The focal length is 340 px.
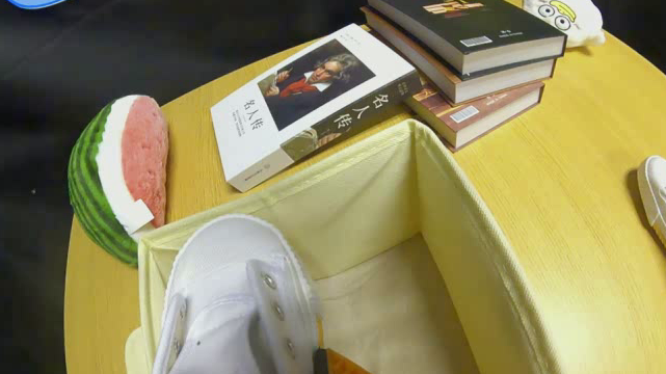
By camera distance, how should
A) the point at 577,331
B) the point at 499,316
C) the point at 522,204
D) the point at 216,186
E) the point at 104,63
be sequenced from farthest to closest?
the point at 104,63, the point at 216,186, the point at 522,204, the point at 577,331, the point at 499,316

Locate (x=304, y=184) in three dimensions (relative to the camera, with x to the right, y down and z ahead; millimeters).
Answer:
(-18, -2, 217)

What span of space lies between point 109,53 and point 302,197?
1.977 ft

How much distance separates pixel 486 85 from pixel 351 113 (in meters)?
0.166

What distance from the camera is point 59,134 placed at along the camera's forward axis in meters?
0.582

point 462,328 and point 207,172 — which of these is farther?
point 207,172

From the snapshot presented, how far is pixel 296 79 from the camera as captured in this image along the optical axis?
1.428ft

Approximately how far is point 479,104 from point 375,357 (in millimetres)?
331

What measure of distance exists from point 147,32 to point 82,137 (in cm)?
29.6

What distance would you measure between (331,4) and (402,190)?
59.9 centimetres

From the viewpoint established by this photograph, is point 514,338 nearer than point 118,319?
Yes

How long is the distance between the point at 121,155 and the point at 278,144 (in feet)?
0.677

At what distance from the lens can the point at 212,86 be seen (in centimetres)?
60.8

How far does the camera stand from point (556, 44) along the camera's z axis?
316 millimetres

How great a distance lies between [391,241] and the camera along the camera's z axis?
314 mm

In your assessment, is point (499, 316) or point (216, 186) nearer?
point (499, 316)

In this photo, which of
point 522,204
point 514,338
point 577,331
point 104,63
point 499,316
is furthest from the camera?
point 104,63

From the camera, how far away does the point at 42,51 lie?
42.9 centimetres

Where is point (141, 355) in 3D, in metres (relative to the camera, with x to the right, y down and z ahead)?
(-0.230, 0.232, 0.318)

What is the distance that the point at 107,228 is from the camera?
36.9 cm

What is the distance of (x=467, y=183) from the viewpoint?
6.88 inches

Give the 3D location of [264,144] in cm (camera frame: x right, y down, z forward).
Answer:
(-8.0, -5.8, 39.6)

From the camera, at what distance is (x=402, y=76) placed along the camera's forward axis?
368 mm
